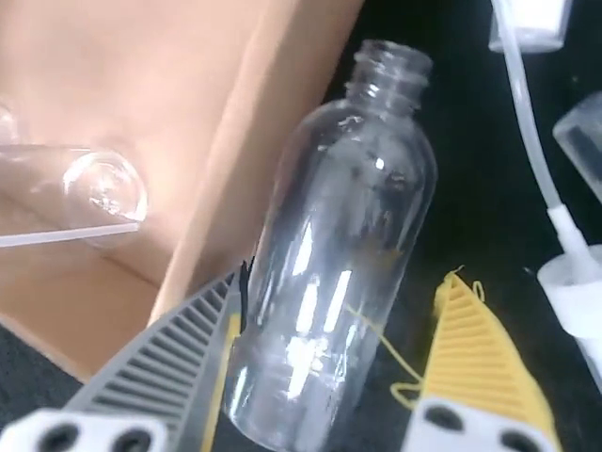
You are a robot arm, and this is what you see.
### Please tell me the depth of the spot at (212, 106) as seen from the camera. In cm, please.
About 16.3 cm from the camera.

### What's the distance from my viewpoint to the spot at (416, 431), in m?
The depth is 0.072 m.

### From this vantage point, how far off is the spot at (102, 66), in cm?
Roughly 17.6 cm from the viewpoint.

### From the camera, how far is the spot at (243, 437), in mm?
Depth: 177 mm.

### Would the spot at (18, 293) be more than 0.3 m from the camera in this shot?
No

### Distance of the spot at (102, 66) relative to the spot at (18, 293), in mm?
They're about 95 mm apart.

